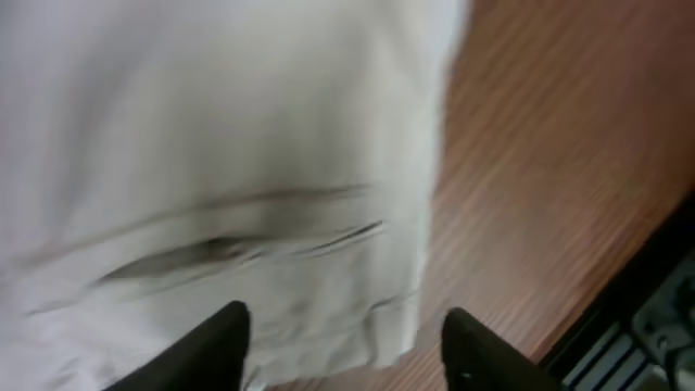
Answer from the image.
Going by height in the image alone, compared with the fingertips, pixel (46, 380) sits lower.
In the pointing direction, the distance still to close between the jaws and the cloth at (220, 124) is 91 millimetres.
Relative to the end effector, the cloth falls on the left.
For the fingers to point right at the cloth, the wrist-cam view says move up.
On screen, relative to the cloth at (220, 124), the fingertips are lower.
